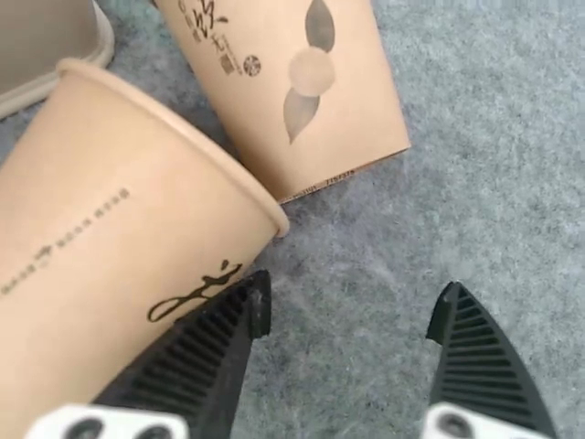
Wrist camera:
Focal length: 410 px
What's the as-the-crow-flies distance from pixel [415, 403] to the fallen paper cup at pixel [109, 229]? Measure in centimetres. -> 13.0 cm.
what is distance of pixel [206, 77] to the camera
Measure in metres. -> 0.128 m.
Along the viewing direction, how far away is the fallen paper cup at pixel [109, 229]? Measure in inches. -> 3.4 in.
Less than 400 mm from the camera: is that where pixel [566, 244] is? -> Yes.
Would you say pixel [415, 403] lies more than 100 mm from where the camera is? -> Yes.
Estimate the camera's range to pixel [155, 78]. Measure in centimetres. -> 15.9 cm.
